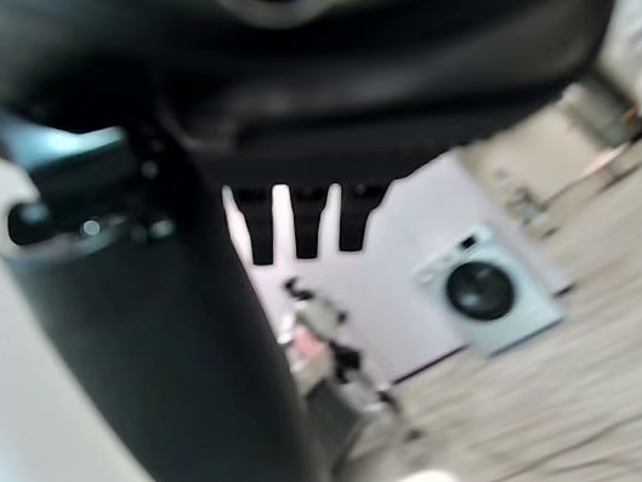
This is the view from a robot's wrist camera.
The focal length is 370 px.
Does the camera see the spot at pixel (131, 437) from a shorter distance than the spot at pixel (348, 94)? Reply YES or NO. NO.
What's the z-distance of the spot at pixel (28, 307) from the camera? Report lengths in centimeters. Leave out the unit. 6.6
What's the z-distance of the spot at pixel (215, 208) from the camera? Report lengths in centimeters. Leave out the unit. 6.9
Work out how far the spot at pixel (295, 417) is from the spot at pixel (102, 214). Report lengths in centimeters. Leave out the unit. 6.4
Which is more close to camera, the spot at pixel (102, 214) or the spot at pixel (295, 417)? spot at pixel (102, 214)
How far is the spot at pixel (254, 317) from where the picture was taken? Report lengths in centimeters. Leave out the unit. 7.9
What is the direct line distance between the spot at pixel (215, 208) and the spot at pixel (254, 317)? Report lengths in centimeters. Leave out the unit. 2.6
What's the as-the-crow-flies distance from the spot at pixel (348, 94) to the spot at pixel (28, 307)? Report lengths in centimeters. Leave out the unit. 6.9
